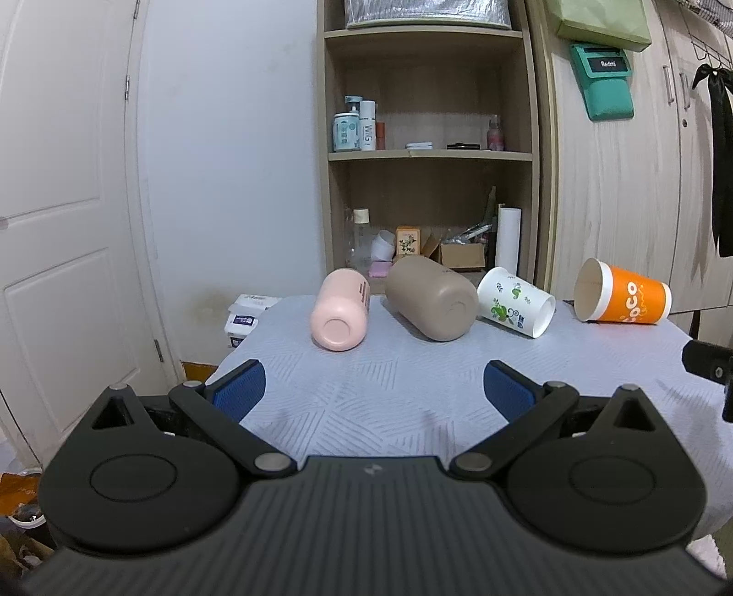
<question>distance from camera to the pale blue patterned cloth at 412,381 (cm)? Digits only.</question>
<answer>30.0</answer>
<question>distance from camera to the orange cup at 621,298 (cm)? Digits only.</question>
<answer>34.2</answer>
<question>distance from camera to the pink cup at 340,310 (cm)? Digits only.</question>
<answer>33.7</answer>
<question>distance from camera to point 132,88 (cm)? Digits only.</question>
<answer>94.1</answer>
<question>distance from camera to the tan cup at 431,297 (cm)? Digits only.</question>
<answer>34.3</answer>
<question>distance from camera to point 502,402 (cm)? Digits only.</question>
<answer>12.1</answer>
